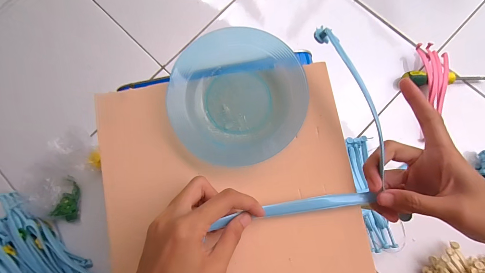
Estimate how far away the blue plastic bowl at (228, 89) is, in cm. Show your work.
Opposite edges: (166, 97), (308, 97)
Real size ≈ 13.9 cm
Size in pixels = 308 - 166 = 142 px
Focal length ≈ 240 px
Distance from the camera = focal length * real size / size in pixels = 240 * 13.9 / 142 = 23.5 cm
